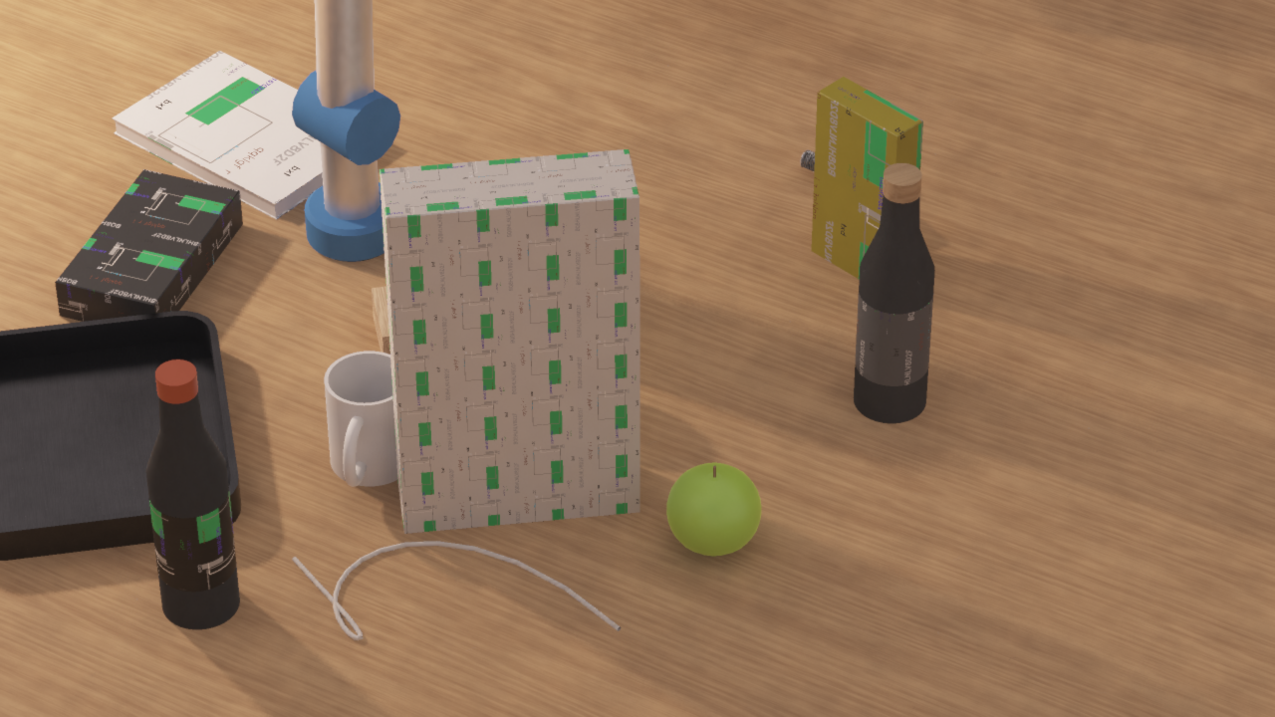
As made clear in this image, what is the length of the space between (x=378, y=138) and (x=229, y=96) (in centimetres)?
27.4

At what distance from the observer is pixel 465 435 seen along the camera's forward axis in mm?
2747

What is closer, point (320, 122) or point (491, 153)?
point (320, 122)

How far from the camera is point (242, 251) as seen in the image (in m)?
3.08

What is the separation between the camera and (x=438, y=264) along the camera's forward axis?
103.83 inches

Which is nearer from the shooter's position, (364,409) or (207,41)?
(364,409)

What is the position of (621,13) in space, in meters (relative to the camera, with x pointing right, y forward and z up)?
(-0.016, 3.365, 0.326)

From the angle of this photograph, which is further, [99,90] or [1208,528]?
[99,90]

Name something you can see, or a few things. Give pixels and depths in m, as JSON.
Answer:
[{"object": "box", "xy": [856, 167], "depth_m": 2.983}]

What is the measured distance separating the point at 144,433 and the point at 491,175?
0.43 metres

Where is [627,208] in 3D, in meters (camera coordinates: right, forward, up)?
(-0.008, 2.628, 0.111)

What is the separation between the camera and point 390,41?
3.33 metres

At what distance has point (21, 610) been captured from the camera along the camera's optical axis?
2.74 meters

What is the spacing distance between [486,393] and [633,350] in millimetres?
117

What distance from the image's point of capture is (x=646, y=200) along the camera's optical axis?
3139mm

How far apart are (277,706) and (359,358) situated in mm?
324

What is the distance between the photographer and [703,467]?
276.4 centimetres

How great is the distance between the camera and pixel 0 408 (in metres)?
2.92
